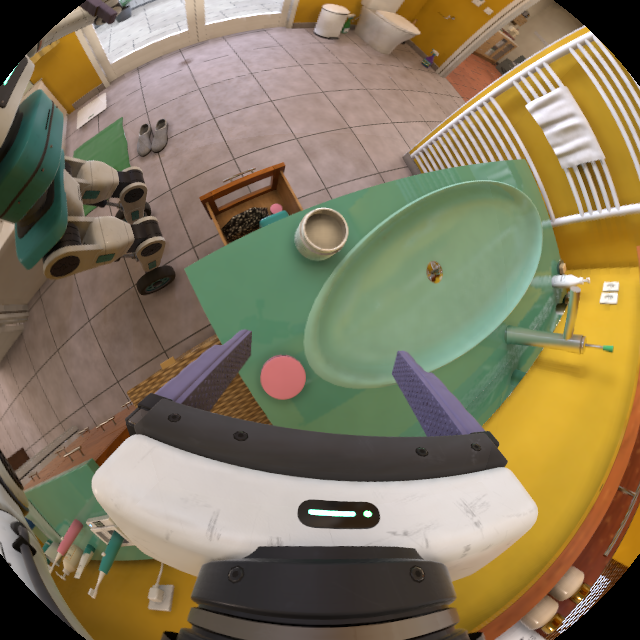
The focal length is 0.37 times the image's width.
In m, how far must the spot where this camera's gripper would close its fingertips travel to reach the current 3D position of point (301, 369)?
0.17

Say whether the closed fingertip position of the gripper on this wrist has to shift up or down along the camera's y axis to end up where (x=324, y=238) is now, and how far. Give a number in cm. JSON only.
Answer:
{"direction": "up", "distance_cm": 15.1}

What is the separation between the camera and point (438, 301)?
0.57m

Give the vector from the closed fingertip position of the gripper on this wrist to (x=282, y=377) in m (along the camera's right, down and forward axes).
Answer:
(-0.062, 0.060, 0.157)

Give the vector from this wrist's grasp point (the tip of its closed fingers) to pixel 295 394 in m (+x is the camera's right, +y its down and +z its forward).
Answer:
(-0.043, 0.090, 0.164)

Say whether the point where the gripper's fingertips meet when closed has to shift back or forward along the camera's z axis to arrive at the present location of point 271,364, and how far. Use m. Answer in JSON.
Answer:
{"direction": "forward", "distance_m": 0.152}

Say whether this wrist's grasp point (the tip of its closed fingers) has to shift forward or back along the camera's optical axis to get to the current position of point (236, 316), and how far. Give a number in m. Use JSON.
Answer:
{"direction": "forward", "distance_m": 0.148}

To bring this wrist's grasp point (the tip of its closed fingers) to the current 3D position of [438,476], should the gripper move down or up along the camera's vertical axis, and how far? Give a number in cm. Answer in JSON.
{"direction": "down", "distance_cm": 1.8}

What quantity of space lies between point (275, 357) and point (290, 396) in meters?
0.07

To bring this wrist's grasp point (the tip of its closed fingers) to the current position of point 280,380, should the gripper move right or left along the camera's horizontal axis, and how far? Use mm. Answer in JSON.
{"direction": "left", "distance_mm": 65}

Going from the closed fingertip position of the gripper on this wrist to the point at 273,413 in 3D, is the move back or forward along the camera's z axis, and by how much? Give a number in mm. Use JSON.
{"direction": "forward", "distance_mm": 171}

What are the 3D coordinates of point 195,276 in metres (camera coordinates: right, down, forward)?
(-0.194, -0.068, 0.334)

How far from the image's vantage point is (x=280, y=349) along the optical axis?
1.228 ft

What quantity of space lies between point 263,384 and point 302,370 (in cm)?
6.6

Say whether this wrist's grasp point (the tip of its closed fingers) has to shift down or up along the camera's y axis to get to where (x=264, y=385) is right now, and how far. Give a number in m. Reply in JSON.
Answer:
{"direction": "down", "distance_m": 0.073}

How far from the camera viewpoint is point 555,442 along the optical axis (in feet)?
0.82

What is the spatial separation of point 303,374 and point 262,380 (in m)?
0.07

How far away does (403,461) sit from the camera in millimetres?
61

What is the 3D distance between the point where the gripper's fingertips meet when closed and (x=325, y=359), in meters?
0.20

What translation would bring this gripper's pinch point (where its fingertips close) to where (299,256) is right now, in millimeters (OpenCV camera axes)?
(-36, -131, 166)
